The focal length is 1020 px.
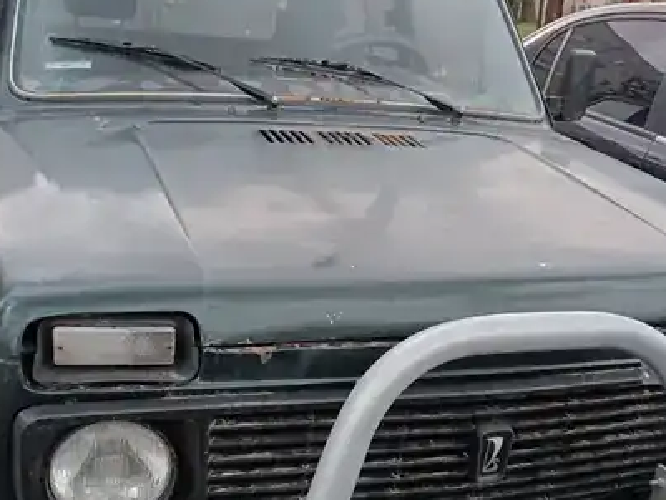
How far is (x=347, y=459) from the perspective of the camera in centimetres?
185

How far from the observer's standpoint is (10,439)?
1.93 metres

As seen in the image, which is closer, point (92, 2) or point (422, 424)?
point (422, 424)

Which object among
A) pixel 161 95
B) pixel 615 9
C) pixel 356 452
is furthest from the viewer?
pixel 615 9

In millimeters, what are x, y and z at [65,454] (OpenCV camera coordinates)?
(-523, 400, 1986)

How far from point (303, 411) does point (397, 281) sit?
326mm

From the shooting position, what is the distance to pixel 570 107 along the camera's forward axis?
3916 millimetres

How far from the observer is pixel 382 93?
3347mm

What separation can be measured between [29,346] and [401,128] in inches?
63.8

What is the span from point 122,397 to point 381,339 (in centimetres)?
52

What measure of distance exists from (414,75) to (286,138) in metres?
0.73

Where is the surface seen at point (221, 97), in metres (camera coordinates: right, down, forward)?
(-0.34, -0.46, 3.10)

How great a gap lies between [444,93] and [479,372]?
153cm

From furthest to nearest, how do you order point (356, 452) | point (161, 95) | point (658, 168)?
point (658, 168)
point (161, 95)
point (356, 452)

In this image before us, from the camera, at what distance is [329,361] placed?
202 cm

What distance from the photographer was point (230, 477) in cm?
204

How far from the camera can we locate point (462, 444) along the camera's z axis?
217 cm

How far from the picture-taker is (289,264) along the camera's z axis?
6.82 ft

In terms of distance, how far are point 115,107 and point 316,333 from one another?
1.29 m

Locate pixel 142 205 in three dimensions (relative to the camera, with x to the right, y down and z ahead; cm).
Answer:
(-43, -10, 232)

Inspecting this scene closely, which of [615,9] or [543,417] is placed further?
[615,9]

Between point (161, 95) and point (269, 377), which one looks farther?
point (161, 95)

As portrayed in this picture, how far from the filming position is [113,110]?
9.75ft
